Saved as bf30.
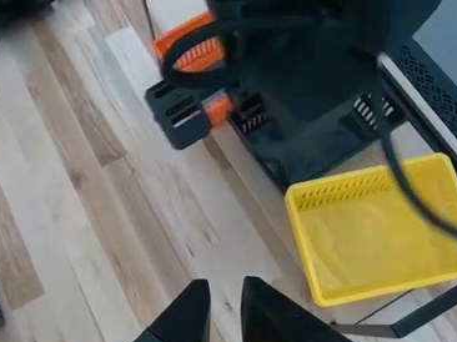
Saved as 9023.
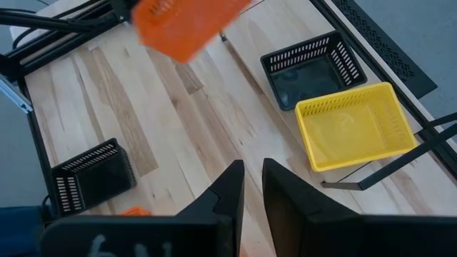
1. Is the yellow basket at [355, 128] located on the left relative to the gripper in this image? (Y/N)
N.
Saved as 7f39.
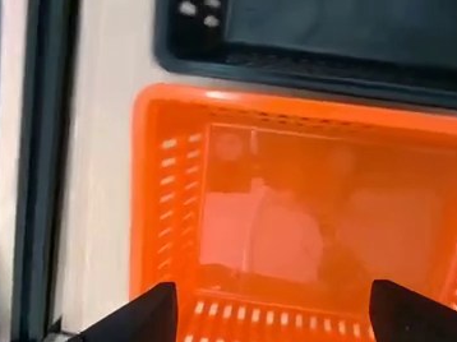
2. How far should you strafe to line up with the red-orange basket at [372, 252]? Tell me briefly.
About 6 cm to the right.
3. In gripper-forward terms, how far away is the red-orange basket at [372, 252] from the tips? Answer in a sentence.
I'd say 11 cm.
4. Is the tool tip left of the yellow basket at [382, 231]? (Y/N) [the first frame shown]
Y.
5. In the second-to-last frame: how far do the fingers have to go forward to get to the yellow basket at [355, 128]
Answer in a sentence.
The yellow basket at [355, 128] is 29 cm ahead.
